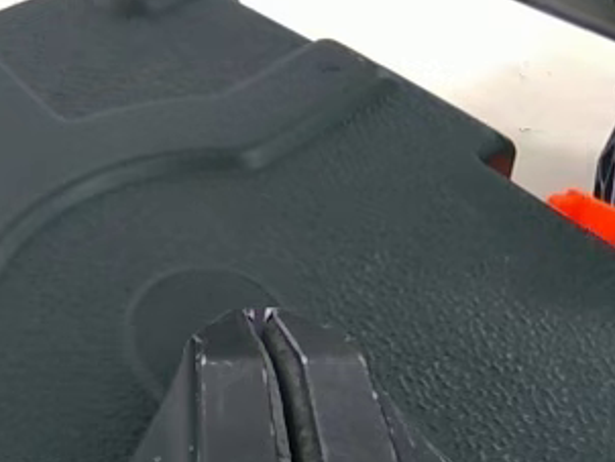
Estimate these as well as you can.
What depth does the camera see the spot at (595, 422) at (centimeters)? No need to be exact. 11 cm, roughly.
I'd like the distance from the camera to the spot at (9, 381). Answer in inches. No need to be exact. Maybe 4 in.
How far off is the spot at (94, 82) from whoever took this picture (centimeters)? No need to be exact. The depth is 15 cm.
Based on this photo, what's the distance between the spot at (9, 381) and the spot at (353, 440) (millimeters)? About 58 mm, straight-line.
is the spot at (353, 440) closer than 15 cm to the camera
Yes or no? yes
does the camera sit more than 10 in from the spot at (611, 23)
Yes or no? no
